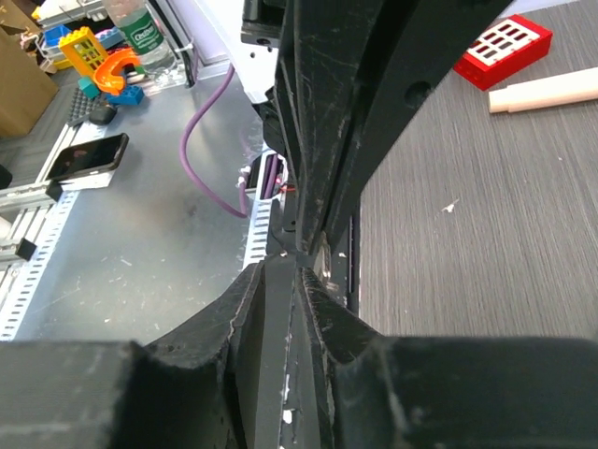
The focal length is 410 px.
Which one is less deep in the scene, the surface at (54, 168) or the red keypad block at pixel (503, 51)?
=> the red keypad block at pixel (503, 51)
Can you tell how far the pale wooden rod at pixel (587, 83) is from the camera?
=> 451 mm
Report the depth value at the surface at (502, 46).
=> 514 mm
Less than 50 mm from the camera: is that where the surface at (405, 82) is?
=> no
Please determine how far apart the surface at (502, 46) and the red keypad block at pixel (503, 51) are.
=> 11 mm
